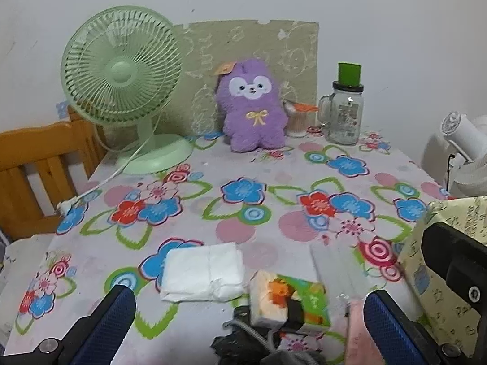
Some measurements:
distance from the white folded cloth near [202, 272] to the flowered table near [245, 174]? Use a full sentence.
The white folded cloth and the flowered table are 10.2 in apart.
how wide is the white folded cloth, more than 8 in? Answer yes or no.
no
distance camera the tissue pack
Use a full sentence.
From the lens, the tissue pack is about 9.1 in away.
